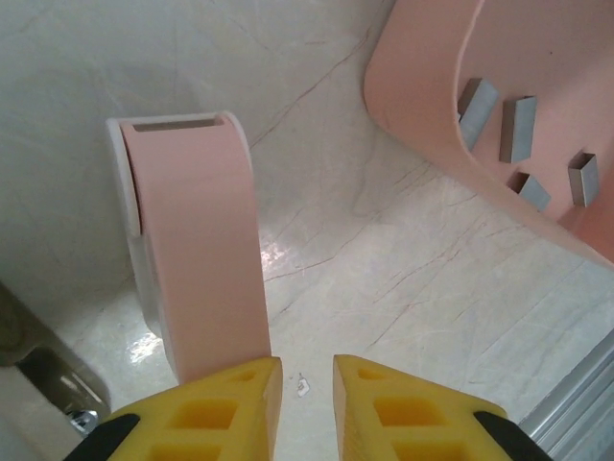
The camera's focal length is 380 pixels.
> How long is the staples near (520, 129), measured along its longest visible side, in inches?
1.0 in.
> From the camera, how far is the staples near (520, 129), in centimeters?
15.2 cm.
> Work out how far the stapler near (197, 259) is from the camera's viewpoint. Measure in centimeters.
7.5 cm.
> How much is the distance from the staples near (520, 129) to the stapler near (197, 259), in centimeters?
14.2 cm.
